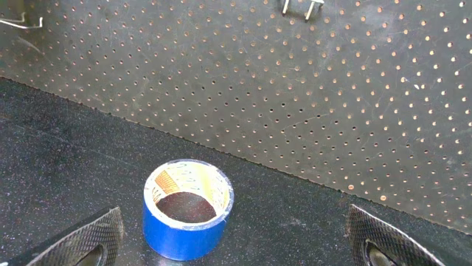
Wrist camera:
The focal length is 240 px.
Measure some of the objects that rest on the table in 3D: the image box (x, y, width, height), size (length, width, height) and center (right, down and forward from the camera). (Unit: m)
blue tape roll: [143, 160, 91, 101], [0.088, 0.084, 0.049], [-0.051, 0.078, 0.251] m

